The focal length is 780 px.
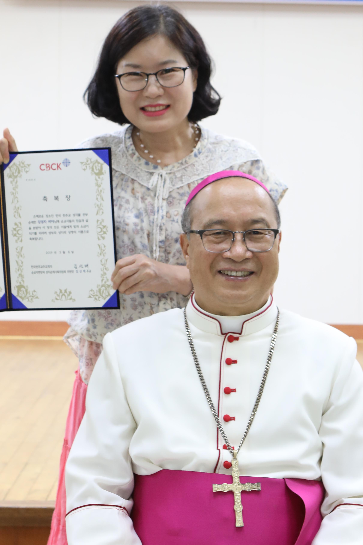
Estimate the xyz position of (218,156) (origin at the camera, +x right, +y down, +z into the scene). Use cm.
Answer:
(9, -27, 180)

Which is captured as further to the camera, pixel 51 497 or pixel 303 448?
pixel 51 497

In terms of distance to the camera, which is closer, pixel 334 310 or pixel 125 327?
pixel 125 327

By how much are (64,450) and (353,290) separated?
4.12 metres

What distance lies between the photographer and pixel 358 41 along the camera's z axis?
5.59 meters

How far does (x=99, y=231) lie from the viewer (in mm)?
1824

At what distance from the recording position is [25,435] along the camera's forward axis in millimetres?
3384

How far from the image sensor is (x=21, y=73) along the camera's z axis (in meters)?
5.71

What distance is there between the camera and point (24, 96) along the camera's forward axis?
5.74 m

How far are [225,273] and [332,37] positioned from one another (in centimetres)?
451

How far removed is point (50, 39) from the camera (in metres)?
5.66

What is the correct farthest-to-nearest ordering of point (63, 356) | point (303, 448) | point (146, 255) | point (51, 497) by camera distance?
point (63, 356) > point (51, 497) > point (146, 255) > point (303, 448)

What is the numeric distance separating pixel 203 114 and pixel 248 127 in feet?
13.0

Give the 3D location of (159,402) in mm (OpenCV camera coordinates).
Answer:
(-42, 254, 1549)

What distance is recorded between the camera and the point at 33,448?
318cm

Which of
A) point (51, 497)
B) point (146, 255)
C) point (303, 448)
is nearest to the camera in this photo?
point (303, 448)

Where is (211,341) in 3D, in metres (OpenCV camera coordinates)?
(0.06, 0.14, 1.59)

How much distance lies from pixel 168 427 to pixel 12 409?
8.14 feet

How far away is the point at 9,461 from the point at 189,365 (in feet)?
5.38

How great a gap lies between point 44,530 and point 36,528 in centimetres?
2

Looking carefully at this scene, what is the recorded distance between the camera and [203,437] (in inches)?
60.1

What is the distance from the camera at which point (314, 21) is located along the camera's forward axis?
5566 millimetres

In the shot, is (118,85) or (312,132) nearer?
(118,85)
